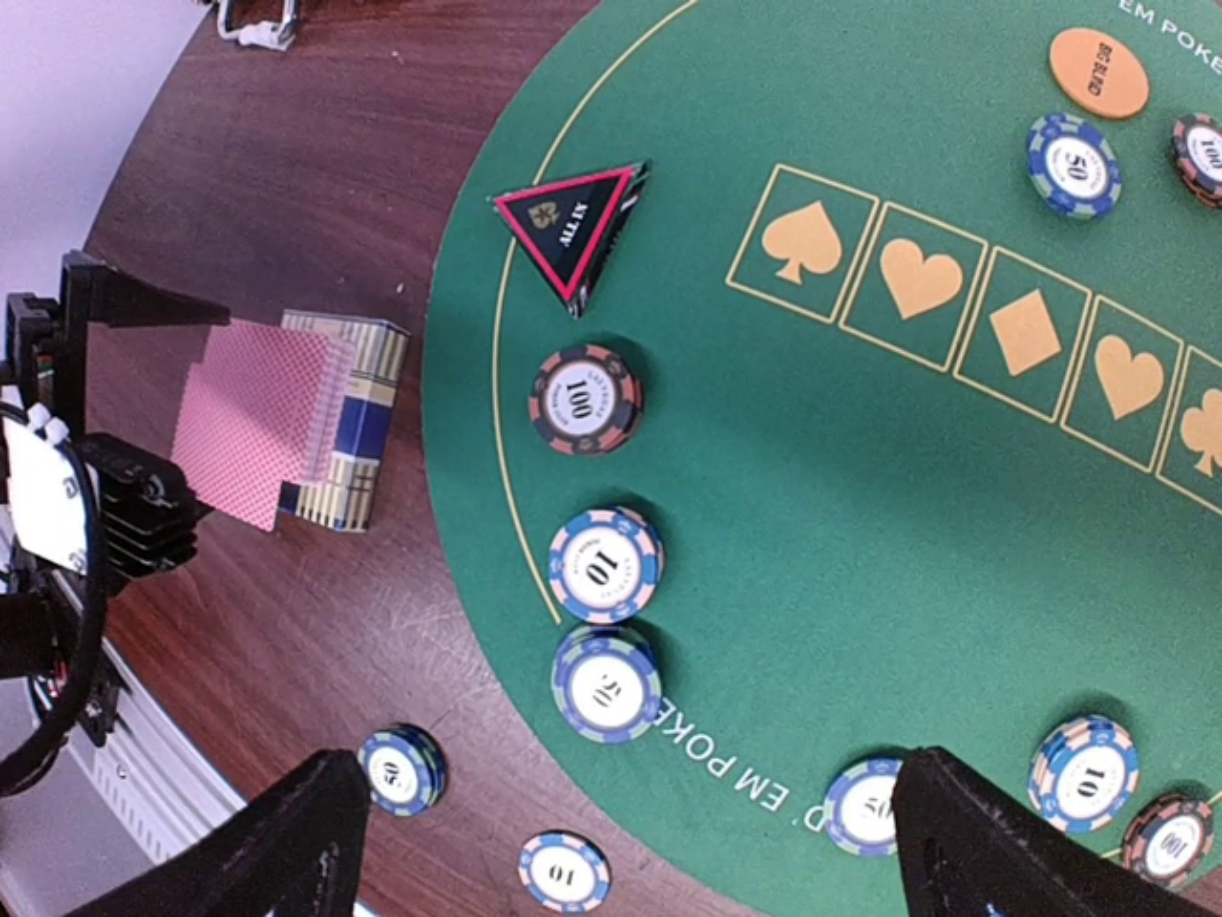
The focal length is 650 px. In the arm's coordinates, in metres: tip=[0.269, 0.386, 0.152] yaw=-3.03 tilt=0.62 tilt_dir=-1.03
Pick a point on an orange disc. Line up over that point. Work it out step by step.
Orange disc: at (1098, 73)
Where the gripper would land: (740, 658)
Gap right in the picture ≈ 0.179 m
Gap up in the picture ≈ 0.226 m
Picture right, in the arm's axes = (cos(yaw), sin(yaw)) = (cos(-3.03), sin(-3.03)) = (-0.994, -0.111)
Picture up, in the arm's axes = (-sin(yaw), cos(yaw)) = (0.111, -0.994)
Move = gap right · picture right + gap up · picture up = 0.179 · (-0.994, -0.111) + 0.226 · (0.111, -0.994) = (-0.153, -0.245) m
Target = tip + move = (0.269, 0.386) + (-0.153, -0.245) = (0.116, 0.141) m
Length of the move = √((-0.153)² + (-0.245)²) = 0.289 m
Lined up to begin with (within 0.02 m)? 0.289 ≥ 0.02, so no
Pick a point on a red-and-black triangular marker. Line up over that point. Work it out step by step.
Red-and-black triangular marker: at (569, 226)
Where the gripper would land: (740, 658)
Gap right in the picture ≈ -0.056 m
Gap up in the picture ≈ 0.164 m
Picture right, in the arm's axes = (cos(yaw), sin(yaw)) = (cos(-3.03), sin(-3.03)) = (-0.994, -0.111)
Picture up, in the arm's axes = (-sin(yaw), cos(yaw)) = (0.111, -0.994)
Move = gap right · picture right + gap up · picture up = -0.056 · (-0.994, -0.111) + 0.164 · (0.111, -0.994) = (0.074, -0.157) m
Target = tip + move = (0.269, 0.386) + (0.074, -0.157) = (0.343, 0.229) m
Length of the move = √(0.074² + (-0.157)²) = 0.174 m
Lined up to begin with (within 0.02 m)? 0.174 ≥ 0.02, so no
